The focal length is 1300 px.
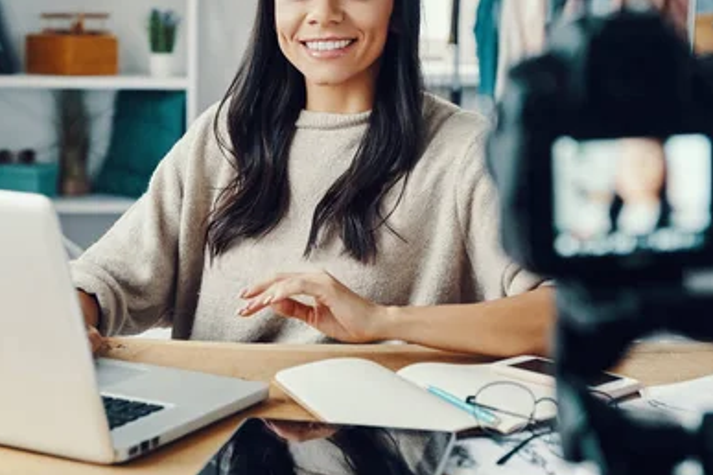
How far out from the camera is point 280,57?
1.87 meters

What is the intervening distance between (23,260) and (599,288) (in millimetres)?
496

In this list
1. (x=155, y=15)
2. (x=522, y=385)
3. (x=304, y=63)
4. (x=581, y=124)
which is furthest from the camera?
(x=155, y=15)

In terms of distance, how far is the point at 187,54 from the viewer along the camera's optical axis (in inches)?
156

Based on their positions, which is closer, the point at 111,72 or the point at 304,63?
the point at 304,63

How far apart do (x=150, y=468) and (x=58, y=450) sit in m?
0.08

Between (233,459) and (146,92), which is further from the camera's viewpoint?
(146,92)

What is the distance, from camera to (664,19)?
64cm

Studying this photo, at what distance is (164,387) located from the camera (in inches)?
49.8

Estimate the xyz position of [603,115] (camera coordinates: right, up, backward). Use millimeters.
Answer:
(118, 59, -624)

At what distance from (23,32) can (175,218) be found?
2.29 meters

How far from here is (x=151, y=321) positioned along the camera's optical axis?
1839mm

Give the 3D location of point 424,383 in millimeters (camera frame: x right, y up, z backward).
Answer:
(68, -147, -1313)

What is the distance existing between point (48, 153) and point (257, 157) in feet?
7.61

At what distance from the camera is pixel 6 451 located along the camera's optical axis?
3.59 feet

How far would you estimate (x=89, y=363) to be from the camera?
100 centimetres

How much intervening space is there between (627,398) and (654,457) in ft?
2.03

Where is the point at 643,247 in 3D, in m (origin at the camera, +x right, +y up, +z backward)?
(0.14, 0.00, -0.64)

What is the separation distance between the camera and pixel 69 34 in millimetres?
3763

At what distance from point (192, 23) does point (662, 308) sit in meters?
3.22

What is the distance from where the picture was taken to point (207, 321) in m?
1.81

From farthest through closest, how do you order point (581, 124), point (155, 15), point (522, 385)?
point (155, 15) > point (522, 385) > point (581, 124)

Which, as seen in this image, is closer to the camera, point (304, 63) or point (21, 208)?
point (21, 208)
